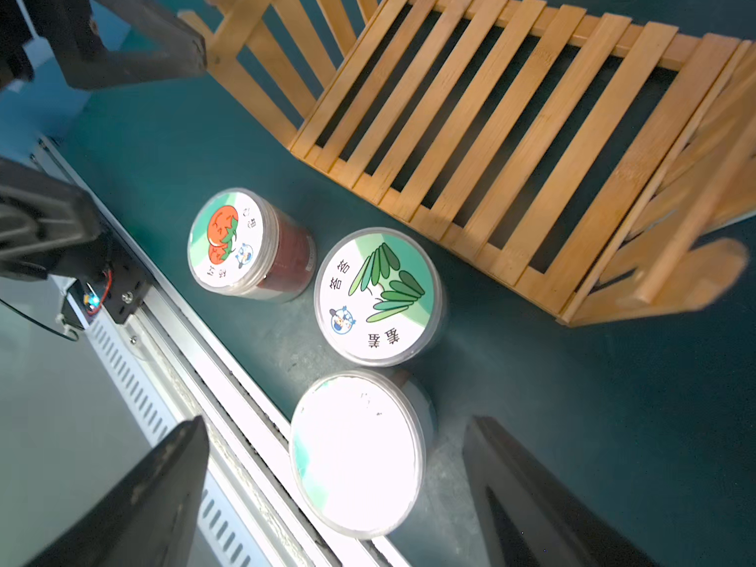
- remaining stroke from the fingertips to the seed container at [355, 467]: 0.058 m
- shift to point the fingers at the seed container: right: 0.014 m; down: 0.102 m
